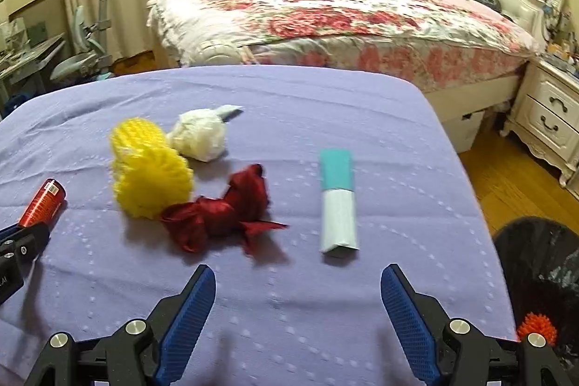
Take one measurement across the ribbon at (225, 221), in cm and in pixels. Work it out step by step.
True span: about 5.9 cm
Opposite edges: (177, 247), (268, 199)
Span in pixels = sqrt((268 - 177)^2 + (247 - 199)^2) = 103 px
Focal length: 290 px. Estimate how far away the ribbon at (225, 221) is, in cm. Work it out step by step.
Distance from the camera = focal length * true span / span in pixels = 290 * 5.9 / 103 = 16.6 cm
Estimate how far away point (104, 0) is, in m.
1.38
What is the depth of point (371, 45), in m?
0.60
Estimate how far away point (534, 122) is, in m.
1.16
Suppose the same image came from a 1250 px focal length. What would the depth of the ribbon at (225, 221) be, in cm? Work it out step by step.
Distance from the camera = focal length * true span / span in pixels = 1250 * 5.9 / 103 = 71.6 cm
